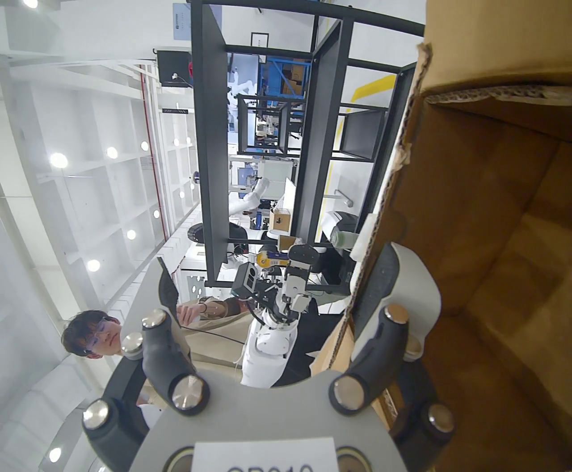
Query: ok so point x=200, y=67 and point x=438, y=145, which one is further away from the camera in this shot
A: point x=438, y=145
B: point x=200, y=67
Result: B: point x=200, y=67
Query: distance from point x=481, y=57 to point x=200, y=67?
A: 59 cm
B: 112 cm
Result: A: 59 cm
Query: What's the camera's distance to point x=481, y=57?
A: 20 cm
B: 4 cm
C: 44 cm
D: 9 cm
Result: D: 9 cm
